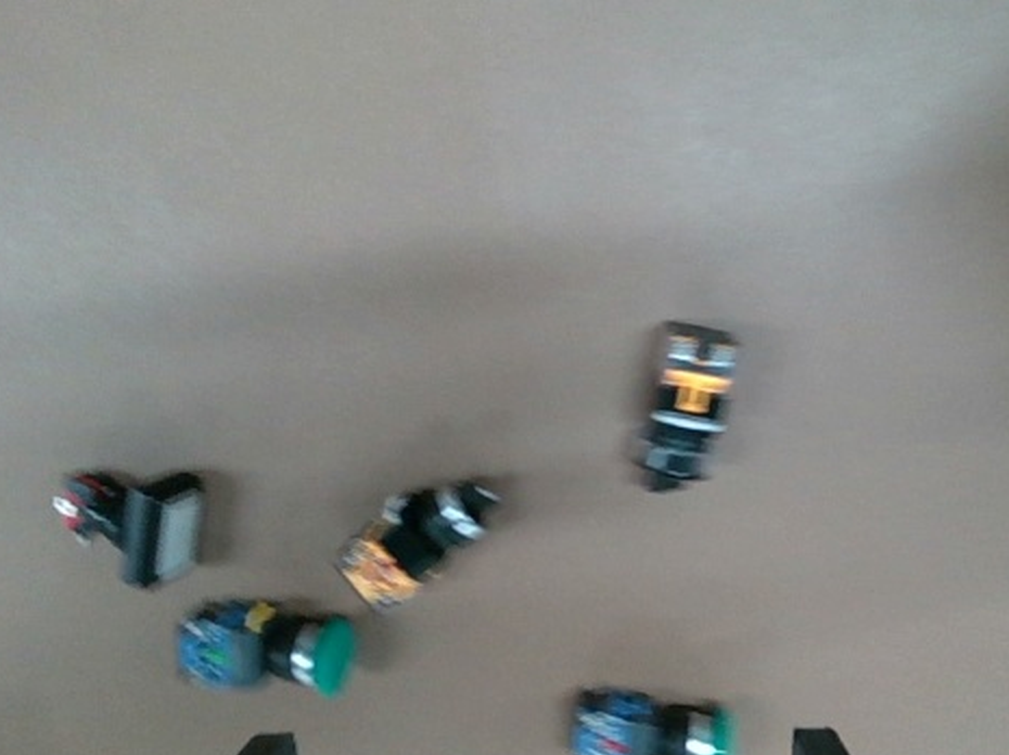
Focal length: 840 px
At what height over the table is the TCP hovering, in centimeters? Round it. 25 centimetres
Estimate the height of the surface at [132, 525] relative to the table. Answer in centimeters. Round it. 3 centimetres
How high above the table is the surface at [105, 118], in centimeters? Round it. 0 centimetres
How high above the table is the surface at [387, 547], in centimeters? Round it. 3 centimetres
